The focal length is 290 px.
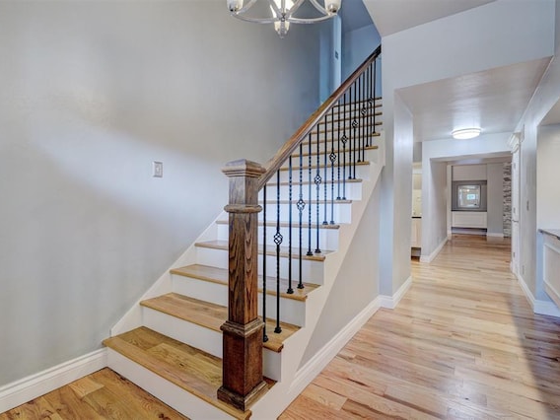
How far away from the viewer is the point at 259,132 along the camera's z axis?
10.5 ft

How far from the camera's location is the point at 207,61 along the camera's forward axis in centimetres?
256

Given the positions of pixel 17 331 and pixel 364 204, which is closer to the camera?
pixel 17 331

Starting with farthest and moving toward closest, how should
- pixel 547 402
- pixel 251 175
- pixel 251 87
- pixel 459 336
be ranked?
1. pixel 251 87
2. pixel 459 336
3. pixel 547 402
4. pixel 251 175

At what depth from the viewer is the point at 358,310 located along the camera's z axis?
8.17ft

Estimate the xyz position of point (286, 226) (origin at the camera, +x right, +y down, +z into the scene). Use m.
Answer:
(0.05, 0.13, 2.25)

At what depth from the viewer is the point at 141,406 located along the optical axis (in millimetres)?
1501

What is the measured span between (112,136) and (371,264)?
7.68ft

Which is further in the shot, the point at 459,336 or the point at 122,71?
the point at 459,336

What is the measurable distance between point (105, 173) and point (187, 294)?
3.34 feet

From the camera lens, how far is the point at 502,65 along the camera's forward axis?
246 cm

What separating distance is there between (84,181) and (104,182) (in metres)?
0.11

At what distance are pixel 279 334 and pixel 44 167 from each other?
157 cm

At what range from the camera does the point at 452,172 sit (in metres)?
9.73

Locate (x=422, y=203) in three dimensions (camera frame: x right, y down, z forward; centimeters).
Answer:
(258, -11, 541)

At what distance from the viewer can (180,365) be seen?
1592 mm

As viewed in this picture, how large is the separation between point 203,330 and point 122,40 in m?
1.95

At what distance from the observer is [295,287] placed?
5.95 feet

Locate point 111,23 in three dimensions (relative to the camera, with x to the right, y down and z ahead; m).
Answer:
(-1.09, -1.20, 1.88)

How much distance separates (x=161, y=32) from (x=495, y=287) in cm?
448

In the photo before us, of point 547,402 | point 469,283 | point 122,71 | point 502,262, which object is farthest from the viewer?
point 502,262

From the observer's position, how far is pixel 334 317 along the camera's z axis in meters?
2.06

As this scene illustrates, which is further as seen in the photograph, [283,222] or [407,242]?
[407,242]
